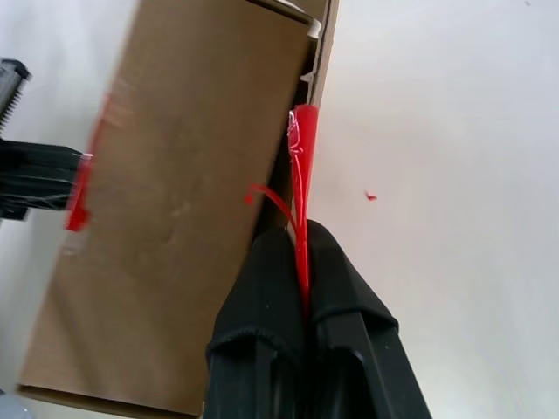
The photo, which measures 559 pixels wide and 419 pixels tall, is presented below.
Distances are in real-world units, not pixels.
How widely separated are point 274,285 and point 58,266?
7.3cm

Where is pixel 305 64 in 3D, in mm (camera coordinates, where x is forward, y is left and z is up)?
(118, -11, 49)

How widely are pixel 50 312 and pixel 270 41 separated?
10.7 cm

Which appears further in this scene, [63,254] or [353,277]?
[63,254]

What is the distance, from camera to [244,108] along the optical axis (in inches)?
4.38

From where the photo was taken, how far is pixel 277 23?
113 mm

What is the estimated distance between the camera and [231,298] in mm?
62

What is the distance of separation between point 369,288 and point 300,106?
54 millimetres

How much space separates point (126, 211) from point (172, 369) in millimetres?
48

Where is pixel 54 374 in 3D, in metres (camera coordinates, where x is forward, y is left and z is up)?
(0.096, 0.061, -0.047)

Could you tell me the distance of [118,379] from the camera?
9.7cm

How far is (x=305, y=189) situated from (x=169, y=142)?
0.049 m

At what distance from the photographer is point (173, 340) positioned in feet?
0.325

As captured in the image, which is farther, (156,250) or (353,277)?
(156,250)

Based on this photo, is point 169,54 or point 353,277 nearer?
point 353,277

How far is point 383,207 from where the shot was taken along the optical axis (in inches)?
7.90

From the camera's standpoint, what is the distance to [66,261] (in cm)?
10.1

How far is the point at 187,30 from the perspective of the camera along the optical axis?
11.2 cm

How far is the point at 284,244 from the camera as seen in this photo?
2.88 inches

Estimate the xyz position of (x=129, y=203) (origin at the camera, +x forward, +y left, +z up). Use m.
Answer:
(0.105, 0.044, 0.001)

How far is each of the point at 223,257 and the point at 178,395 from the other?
4.1 cm
